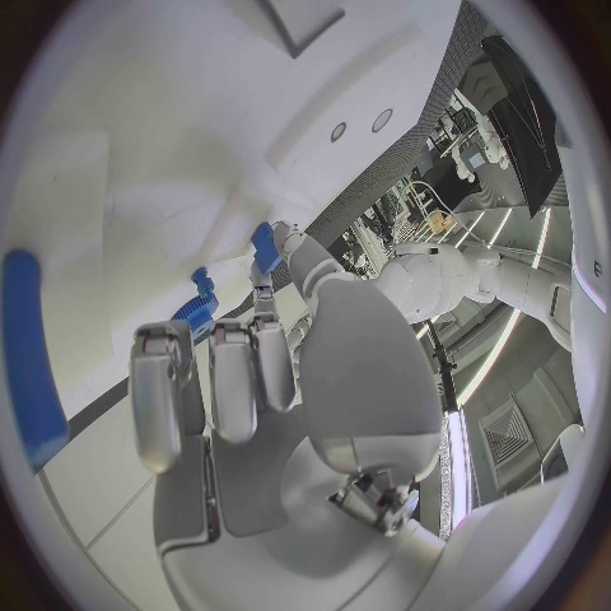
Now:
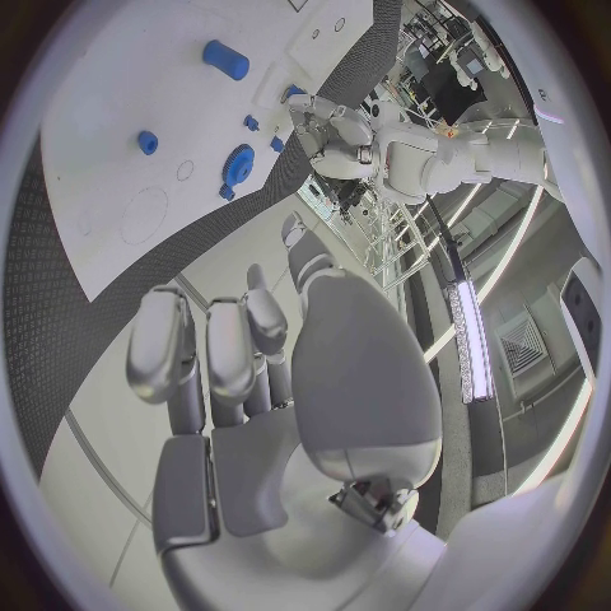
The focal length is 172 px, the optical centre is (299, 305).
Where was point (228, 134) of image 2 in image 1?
[164, 301]
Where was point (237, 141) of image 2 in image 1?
[186, 299]
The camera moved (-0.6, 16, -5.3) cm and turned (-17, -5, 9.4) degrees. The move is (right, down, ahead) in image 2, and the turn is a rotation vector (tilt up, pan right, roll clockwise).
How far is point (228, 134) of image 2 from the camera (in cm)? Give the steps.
In image 1: (164, 301)
Lens distortion: too large to triangulate
Depth by eye: about 17.1 cm
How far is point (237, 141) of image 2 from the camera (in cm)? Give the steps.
In image 1: (186, 299)
Lens distortion: too large to triangulate
Depth by eye: about 19.7 cm
